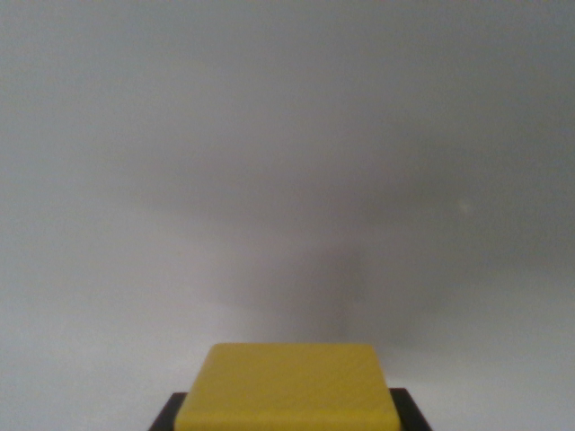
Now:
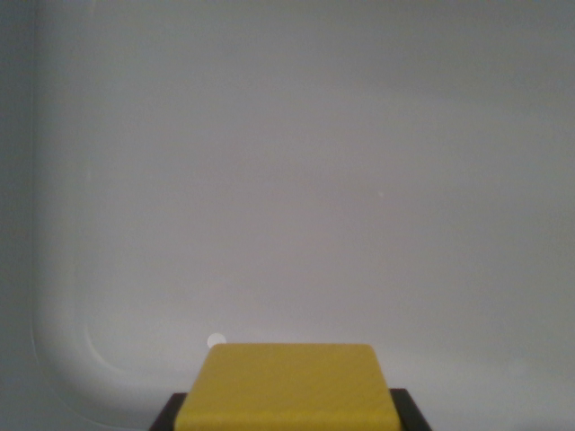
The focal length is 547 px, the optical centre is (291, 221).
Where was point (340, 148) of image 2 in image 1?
[366, 93]
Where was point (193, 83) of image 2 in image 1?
out of view
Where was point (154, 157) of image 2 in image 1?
out of view
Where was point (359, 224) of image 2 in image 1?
[410, 274]
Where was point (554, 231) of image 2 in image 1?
out of view
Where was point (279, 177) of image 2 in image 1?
[221, 163]
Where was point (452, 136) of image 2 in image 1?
out of view
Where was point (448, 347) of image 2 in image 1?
out of view
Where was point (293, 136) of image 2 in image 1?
[252, 63]
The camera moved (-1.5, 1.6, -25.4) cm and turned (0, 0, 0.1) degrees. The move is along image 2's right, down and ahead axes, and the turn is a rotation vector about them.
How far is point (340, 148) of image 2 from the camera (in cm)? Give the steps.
Same point in image 1: (366, 93)
Lens distortion: small
With the camera's turn undone = (366, 93) rotated by (0, 0, -0.1) degrees = (366, 93)
Disparity in y = 93 - 148 = -55 px
Pixels from centre = 93 - 221 = -128 px
Depth = (focal length * move down - pixels from centre * move ahead) / disparity = (547 * 1.6 - (-128) * (-25.4)) / (-55) = (875.2 - 3251.2) / (-55) = -2376 / (-55) = 43.2 cm
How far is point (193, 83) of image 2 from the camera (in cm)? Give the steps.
Same point in image 1: out of view, so can't triangulate
Depth ≈ 43.9 cm
